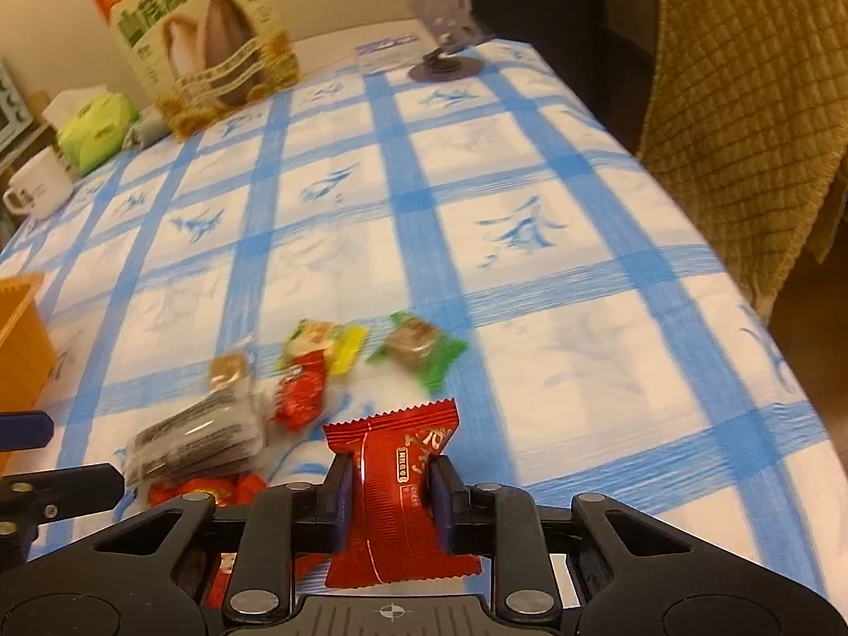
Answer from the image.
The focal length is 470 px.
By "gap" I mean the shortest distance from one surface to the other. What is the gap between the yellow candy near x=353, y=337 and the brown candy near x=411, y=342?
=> 18 mm
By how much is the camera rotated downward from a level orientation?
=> 48 deg
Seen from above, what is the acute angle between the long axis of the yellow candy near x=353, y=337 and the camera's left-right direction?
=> 71 deg
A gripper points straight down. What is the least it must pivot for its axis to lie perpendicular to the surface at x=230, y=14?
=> 89 deg
